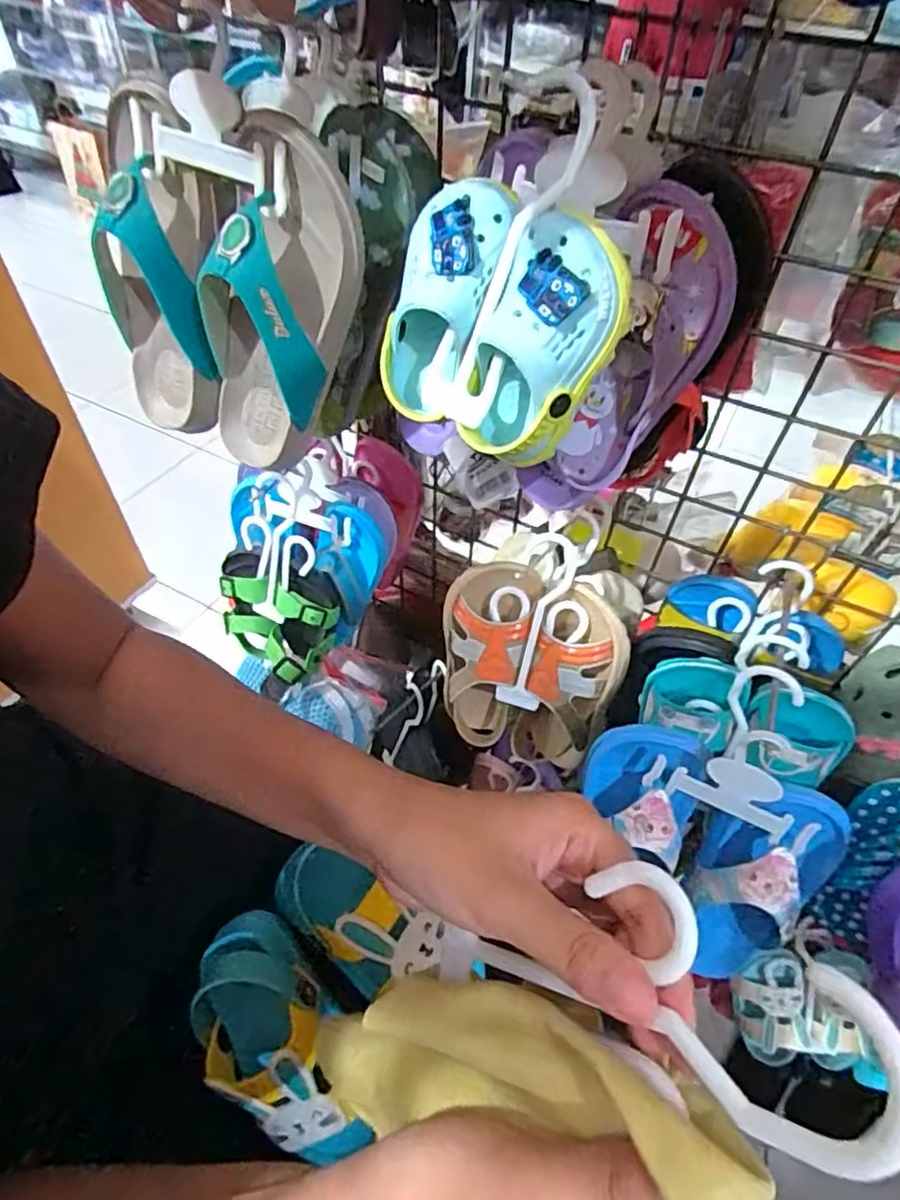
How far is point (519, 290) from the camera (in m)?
0.299
